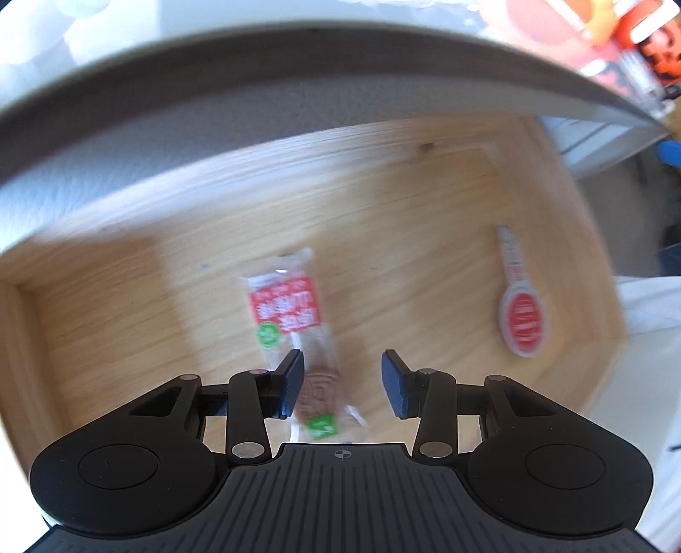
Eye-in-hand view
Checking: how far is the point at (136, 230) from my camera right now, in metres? 0.15 m.
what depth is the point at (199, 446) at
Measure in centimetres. 6 cm.
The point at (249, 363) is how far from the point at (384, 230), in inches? 5 in.
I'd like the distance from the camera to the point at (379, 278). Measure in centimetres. 20 cm.
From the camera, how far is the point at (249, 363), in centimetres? 16 cm.
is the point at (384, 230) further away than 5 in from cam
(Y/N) Y.
